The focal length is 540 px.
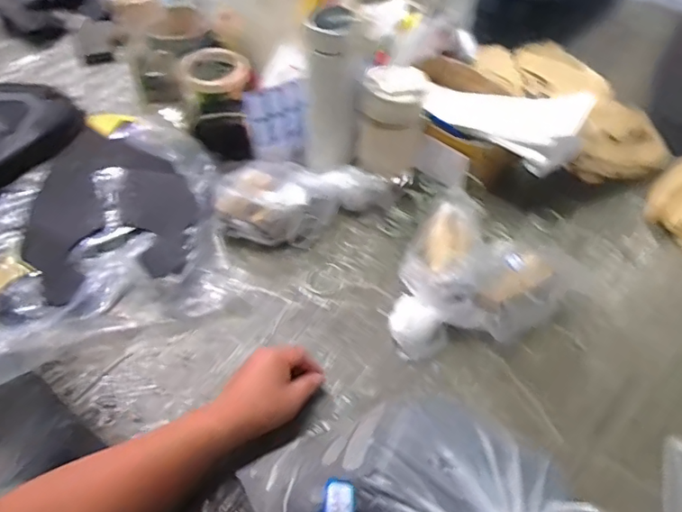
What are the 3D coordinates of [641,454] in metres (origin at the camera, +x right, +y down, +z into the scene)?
(0.306, 0.203, 0.551)

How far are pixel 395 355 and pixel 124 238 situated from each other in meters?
0.358

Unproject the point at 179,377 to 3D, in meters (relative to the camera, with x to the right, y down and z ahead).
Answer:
(-0.176, 0.132, 0.588)

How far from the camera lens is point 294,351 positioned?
542 millimetres

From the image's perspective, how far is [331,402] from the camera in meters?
0.572

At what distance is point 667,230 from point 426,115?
0.364m

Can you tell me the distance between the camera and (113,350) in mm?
598

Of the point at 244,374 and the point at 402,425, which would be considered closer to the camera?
the point at 402,425

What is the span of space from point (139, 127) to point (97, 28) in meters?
0.337

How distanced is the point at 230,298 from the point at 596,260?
0.485m

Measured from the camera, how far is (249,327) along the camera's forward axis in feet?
2.070

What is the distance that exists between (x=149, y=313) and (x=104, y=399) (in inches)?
4.13

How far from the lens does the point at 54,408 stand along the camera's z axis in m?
0.804

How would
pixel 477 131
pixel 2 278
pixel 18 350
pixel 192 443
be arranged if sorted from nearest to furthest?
pixel 192 443 < pixel 18 350 < pixel 2 278 < pixel 477 131

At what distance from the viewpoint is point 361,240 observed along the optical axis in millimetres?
723

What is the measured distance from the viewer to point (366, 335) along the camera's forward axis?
633mm

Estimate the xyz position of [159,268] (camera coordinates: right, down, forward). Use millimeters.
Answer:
(-213, 14, 631)

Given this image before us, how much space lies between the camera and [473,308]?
60.7 cm

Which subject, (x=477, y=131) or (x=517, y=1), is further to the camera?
(x=517, y=1)

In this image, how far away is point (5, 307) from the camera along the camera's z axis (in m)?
0.599

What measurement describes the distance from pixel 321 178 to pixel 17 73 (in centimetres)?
58.8

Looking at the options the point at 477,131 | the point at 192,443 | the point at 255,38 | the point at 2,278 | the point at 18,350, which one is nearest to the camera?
the point at 192,443

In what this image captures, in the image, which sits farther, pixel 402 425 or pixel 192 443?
pixel 192 443
